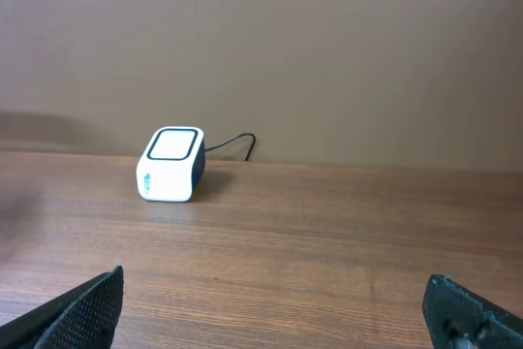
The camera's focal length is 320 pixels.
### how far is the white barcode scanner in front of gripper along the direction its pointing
37.4 centimeters

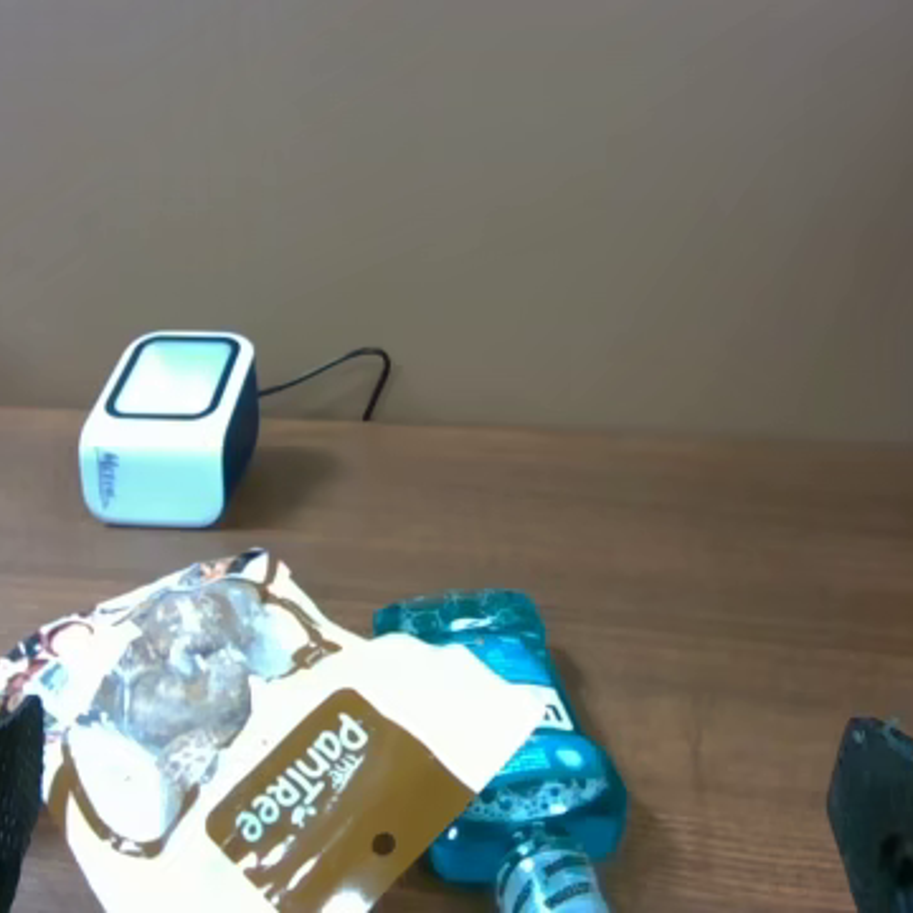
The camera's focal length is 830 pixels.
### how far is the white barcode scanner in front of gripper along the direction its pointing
37.3 centimeters

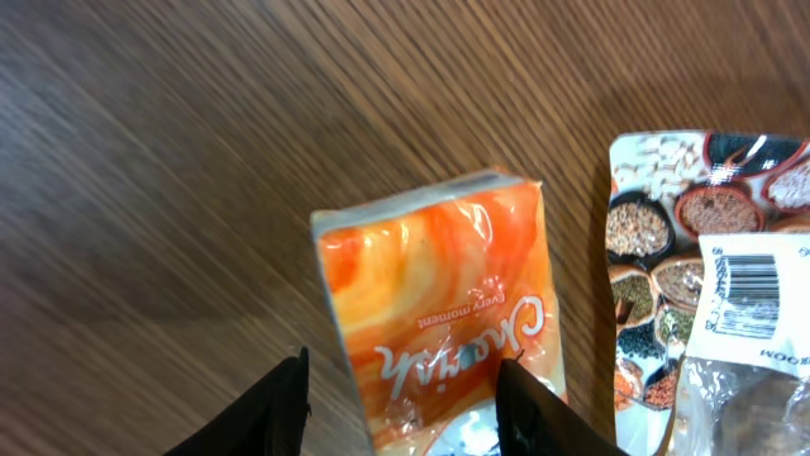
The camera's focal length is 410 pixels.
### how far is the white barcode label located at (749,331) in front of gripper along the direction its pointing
1.6 centimeters

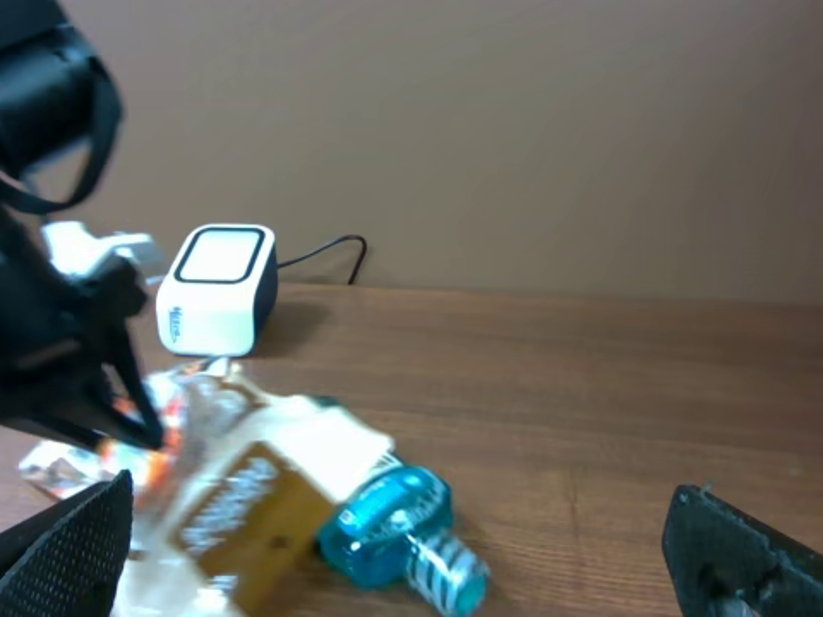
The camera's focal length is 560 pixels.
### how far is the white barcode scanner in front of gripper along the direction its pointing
37.3 centimeters

